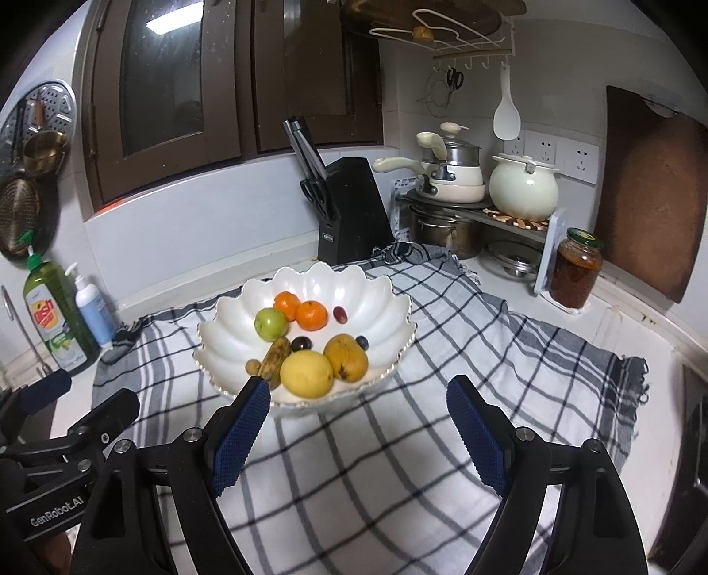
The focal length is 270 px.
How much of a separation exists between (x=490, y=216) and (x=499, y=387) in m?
0.353

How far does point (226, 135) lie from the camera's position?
0.428 metres

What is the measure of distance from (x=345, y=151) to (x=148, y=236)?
1.583 feet

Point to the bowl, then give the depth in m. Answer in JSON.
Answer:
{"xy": [376, 288], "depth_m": 0.409}

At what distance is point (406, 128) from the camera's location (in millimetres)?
622

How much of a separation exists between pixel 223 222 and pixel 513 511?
59.8cm

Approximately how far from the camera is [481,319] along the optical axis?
0.407 meters

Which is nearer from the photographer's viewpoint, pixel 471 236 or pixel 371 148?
pixel 471 236

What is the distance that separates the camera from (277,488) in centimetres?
21.2

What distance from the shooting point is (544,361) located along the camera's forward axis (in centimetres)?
31.9

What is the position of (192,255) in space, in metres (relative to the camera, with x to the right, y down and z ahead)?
(-0.346, -0.101, 0.492)

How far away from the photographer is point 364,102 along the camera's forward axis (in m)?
0.595

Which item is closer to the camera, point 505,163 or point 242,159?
point 505,163

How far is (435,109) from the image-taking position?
57.0cm

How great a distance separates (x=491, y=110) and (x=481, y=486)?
2.388 ft

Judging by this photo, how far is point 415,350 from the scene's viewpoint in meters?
0.370

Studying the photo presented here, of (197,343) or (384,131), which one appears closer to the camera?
(197,343)

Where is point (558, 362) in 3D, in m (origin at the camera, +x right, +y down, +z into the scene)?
(0.294, 0.086, 0.315)
